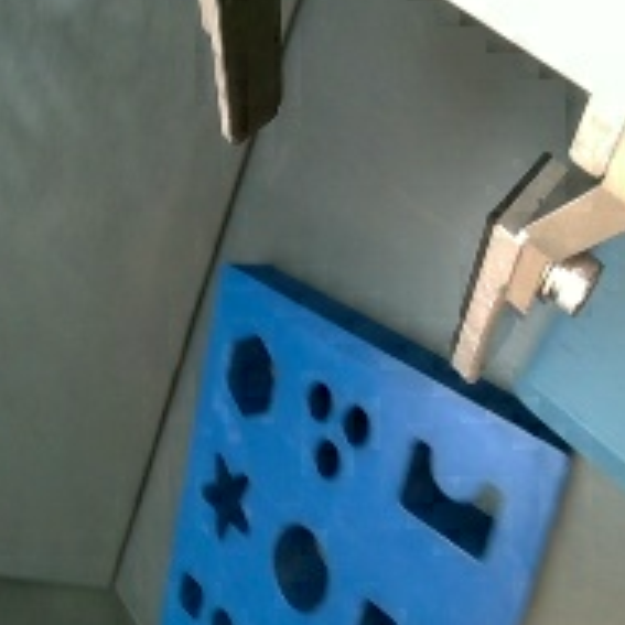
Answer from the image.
Operator: Tell me the distance between the camera and the spot at pixel (405, 415).
A) 7.5 inches
B) 11.2 inches
Robot: B)
Operator: Tell me if the spot at pixel (428, 494) is nearer to the camera than 5 inches.
A) Yes
B) No
Robot: B)
Operator: Which one is less deep in the scene, the spot at pixel (600, 405) or the spot at pixel (170, 606)?
A) the spot at pixel (600, 405)
B) the spot at pixel (170, 606)
Robot: A)
Operator: depth from camera for the spot at pixel (368, 21)
A) 7.5 inches
B) 13.6 inches
C) 24.9 inches
Robot: B)
Operator: Is the spot at pixel (47, 51) nearer than 6 inches to the camera or not?
A) No
B) Yes
Robot: A)
Operator: What's the 3D distance the spot at pixel (600, 405) to the spot at pixel (428, 494)?
A) 3.9 inches
B) 5.5 inches
Robot: B)
Operator: Please estimate how far the spot at pixel (405, 415) lies from the spot at pixel (24, 150).
A) 6.1 inches
B) 11.6 inches
Robot: B)
